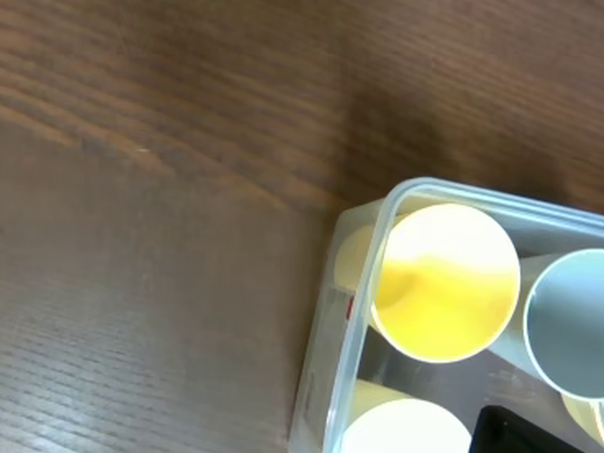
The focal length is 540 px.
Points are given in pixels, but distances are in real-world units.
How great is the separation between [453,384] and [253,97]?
0.228 metres

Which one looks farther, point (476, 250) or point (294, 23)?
point (294, 23)

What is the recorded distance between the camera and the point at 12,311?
0.951 feet

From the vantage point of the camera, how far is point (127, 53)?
1.017ft

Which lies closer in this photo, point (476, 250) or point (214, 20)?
point (476, 250)

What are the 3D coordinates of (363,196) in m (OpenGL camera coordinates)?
(0.038, 0.019, -0.350)

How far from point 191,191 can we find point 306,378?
0.134m

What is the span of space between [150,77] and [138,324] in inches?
5.84

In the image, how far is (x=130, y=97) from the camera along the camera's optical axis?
1.018 feet

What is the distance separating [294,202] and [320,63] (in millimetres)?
89

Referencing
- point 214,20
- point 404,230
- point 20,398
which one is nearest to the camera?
point 404,230

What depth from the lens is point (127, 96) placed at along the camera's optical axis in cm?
31.0

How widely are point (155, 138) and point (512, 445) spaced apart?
274 mm

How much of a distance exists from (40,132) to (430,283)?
0.249 meters

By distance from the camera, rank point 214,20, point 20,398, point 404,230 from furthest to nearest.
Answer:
point 214,20 > point 20,398 > point 404,230

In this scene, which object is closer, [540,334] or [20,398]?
[20,398]

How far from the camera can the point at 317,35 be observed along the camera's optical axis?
0.343 m

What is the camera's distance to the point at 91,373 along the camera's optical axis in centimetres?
30.2

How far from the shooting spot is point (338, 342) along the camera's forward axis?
0.898 ft

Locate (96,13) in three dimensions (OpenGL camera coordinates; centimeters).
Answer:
(-12.2, 12.6, -30.5)

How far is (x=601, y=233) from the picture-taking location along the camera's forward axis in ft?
0.929

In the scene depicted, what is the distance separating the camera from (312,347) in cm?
32.5

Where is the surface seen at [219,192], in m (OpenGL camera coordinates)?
(-0.052, 0.021, -0.324)
